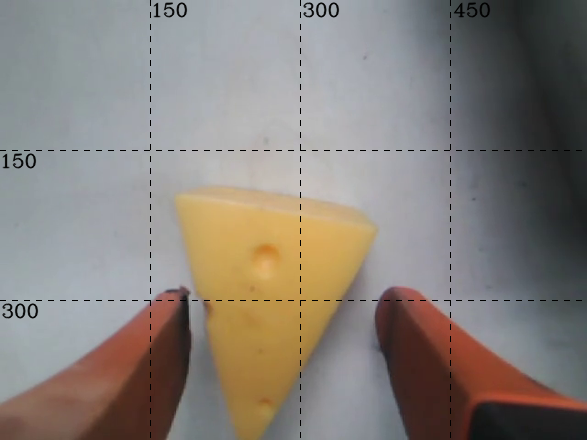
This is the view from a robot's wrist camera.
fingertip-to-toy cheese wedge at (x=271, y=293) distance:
0.013 m
